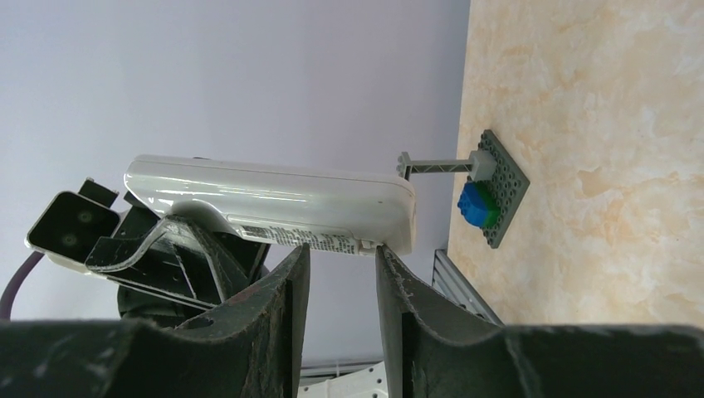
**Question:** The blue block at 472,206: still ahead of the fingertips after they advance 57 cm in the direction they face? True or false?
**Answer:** False.

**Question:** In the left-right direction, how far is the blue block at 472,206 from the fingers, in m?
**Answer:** About 0.176 m right, I think.

